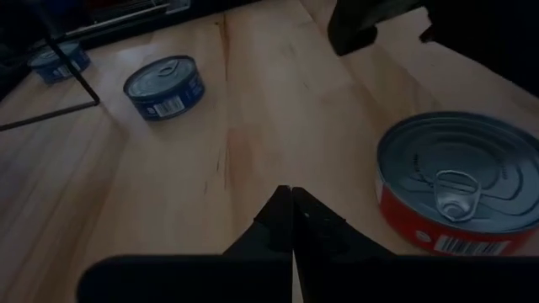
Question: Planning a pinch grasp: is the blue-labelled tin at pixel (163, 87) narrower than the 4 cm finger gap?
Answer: no

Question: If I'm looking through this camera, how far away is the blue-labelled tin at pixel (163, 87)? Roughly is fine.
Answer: around 29 cm

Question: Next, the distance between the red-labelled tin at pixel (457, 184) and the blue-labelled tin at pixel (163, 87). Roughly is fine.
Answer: around 27 cm

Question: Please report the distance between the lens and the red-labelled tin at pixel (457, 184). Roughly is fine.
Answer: around 14 cm

